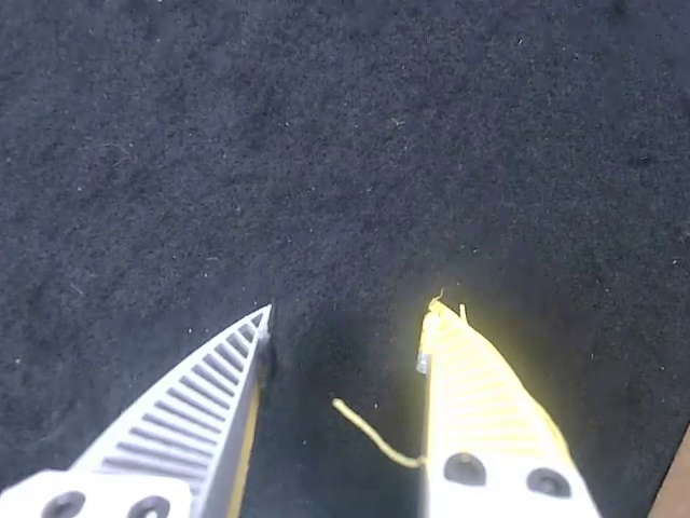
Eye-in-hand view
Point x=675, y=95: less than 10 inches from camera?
Yes
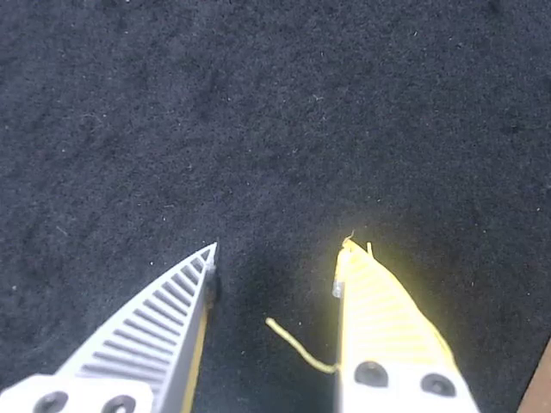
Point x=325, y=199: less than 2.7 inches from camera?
No
